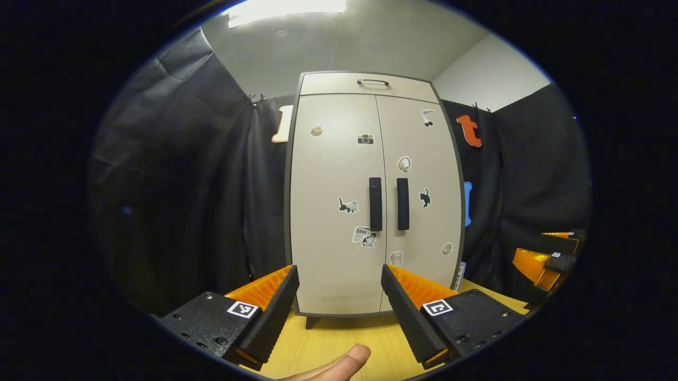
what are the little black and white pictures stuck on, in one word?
cabinet

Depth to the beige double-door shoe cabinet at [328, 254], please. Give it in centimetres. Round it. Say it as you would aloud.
forty-one centimetres

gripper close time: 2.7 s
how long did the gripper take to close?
2.7 s

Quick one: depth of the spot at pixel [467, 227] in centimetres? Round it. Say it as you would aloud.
eighty centimetres

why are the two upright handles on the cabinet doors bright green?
they aren't green, the two upright door handles are black.

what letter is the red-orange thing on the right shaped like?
a lowercase t

